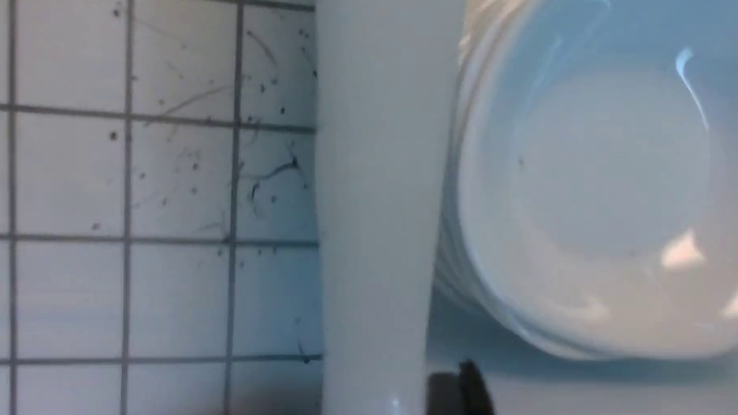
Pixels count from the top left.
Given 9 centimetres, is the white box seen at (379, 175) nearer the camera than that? nope
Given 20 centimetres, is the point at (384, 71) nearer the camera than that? yep
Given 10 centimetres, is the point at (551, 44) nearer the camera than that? nope
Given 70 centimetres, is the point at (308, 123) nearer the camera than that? yep
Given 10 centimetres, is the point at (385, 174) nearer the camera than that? nope
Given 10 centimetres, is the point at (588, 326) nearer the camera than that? nope
